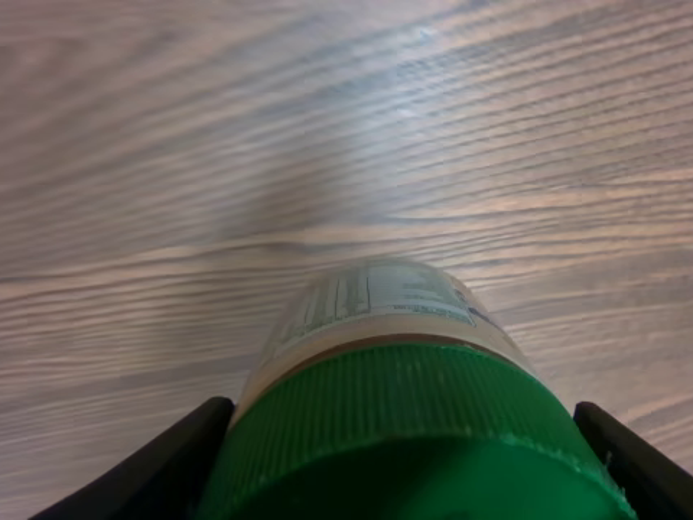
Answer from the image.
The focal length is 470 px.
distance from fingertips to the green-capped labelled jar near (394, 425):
3.8 centimeters
